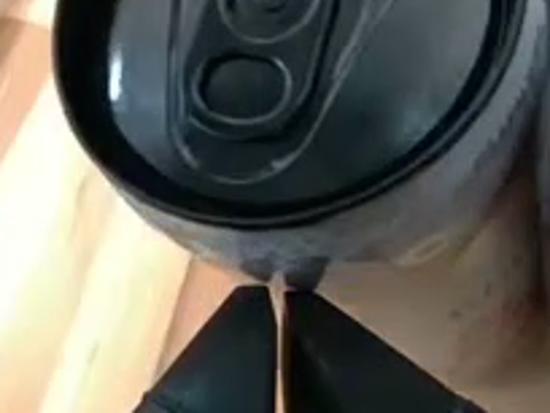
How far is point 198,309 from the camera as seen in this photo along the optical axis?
0.979 feet

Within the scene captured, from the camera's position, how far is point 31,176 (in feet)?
1.091

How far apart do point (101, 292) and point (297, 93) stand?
0.237 metres

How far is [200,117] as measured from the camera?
3.49 inches

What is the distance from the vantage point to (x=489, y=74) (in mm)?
84

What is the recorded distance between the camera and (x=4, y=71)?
1.150 ft

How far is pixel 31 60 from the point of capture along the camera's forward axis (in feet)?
1.141

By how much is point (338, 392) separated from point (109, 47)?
0.149ft

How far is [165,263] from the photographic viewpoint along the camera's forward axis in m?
0.307

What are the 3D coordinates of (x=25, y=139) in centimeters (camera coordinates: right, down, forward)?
(-9.9, -2.7, 33.8)

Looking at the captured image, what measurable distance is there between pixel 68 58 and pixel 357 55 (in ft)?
0.107

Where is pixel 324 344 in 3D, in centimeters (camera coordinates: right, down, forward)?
(0.5, 1.4, 8.8)

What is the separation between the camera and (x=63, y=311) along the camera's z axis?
0.313m

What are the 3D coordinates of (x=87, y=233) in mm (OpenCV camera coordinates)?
(-70, 10, 319)

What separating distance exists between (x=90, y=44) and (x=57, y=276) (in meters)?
0.233

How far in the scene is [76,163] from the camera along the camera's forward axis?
32.9 centimetres
